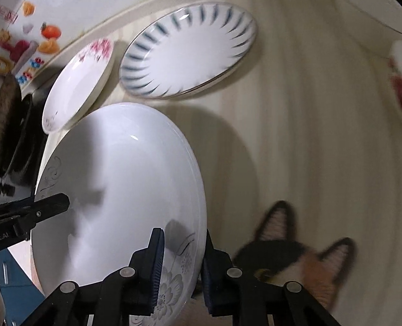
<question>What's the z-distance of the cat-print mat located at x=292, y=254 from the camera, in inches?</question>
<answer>Close to 5.2in.</answer>
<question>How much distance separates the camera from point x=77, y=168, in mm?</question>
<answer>Looks like 172mm.</answer>
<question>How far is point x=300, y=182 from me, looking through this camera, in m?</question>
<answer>0.147m from the camera.</answer>
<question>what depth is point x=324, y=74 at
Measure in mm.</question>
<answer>160mm or so.</answer>
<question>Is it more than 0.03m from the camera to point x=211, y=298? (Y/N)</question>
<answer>Y</answer>
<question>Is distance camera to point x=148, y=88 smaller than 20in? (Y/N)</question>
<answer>Y</answer>
